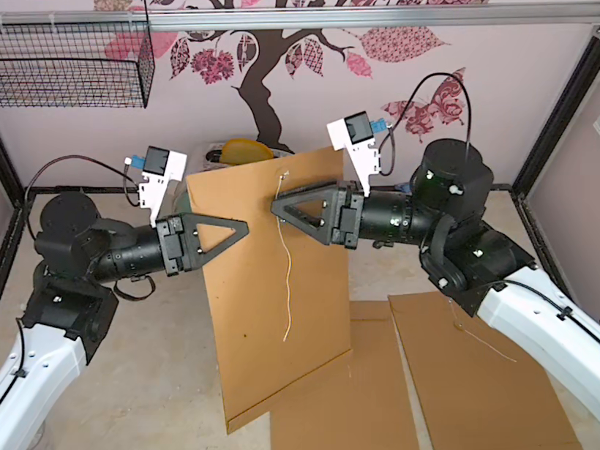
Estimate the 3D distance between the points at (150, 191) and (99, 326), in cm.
16.2
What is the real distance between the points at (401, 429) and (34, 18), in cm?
93.8
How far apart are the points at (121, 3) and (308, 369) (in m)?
0.70
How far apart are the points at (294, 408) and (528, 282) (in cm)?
50.0
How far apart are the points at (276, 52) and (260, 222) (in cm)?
52.1
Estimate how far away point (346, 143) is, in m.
0.58
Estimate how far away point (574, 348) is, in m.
0.47
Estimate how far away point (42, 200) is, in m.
1.23
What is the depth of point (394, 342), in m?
0.98
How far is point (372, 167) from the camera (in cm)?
60.1
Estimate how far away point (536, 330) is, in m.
0.49
